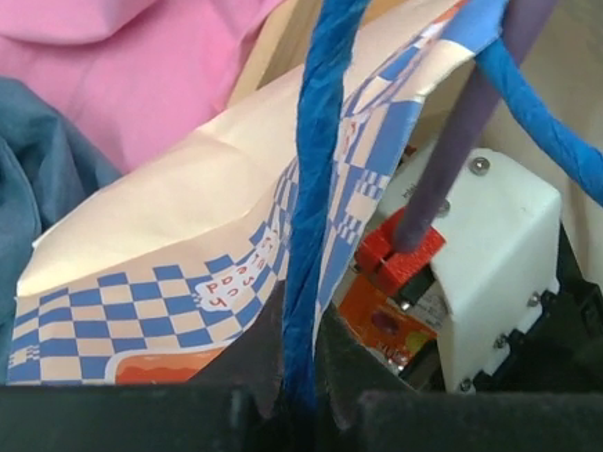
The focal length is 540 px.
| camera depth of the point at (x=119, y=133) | 42.4 cm. |
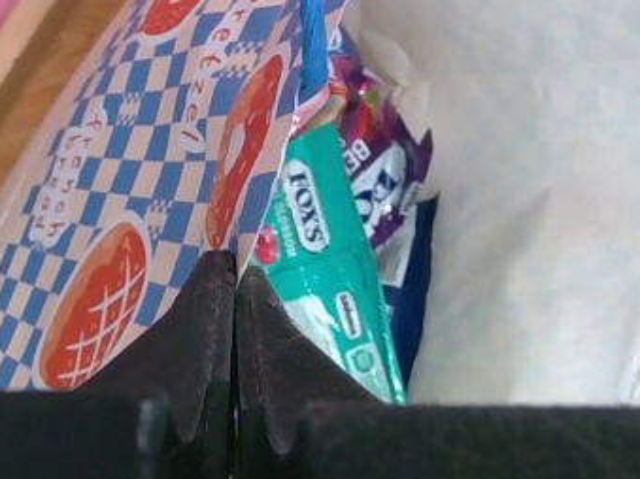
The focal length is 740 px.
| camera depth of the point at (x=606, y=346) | 29.6 cm. |
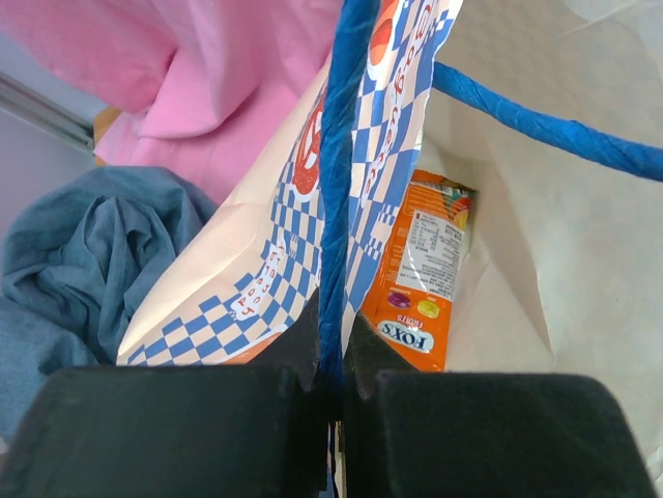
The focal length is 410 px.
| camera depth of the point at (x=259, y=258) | 25.2 cm. |
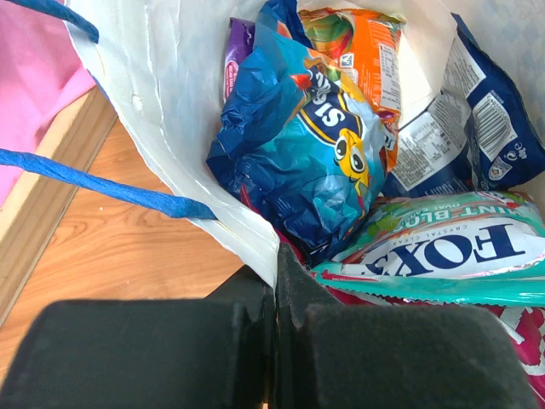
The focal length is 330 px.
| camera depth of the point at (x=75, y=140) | 30.2 cm. |
